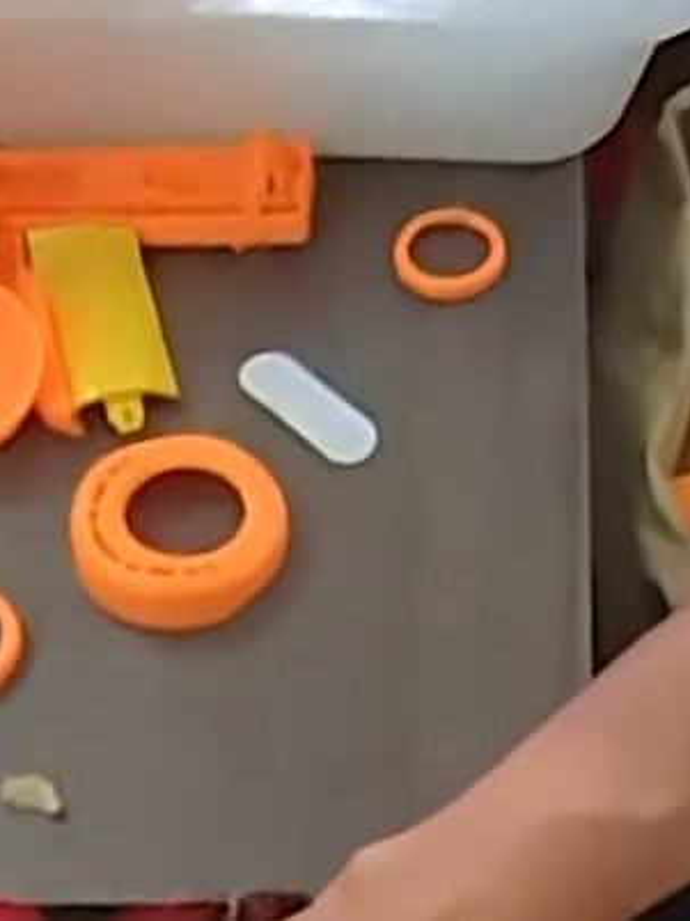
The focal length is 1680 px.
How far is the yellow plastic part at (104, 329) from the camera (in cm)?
50.3
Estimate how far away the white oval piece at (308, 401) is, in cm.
50.2
